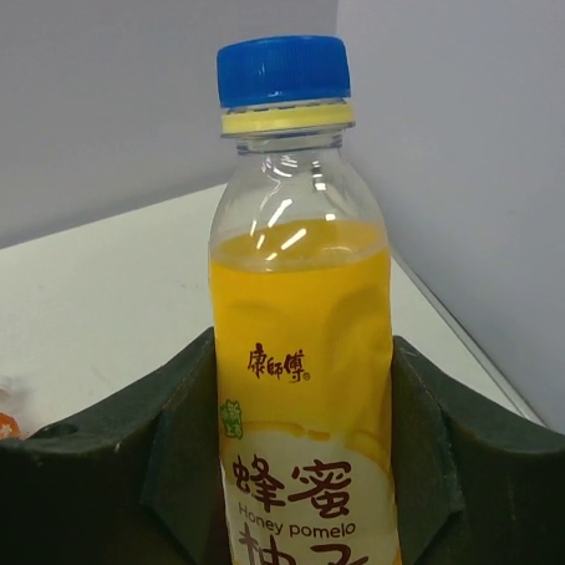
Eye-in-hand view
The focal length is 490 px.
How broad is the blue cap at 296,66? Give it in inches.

0.6 inches

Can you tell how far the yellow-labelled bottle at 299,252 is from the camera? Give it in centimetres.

11.3 centimetres

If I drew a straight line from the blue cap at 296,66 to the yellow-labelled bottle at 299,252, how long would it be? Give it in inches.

1.7 inches

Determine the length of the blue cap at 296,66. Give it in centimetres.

3.2 centimetres

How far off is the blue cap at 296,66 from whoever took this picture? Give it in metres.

0.113 metres

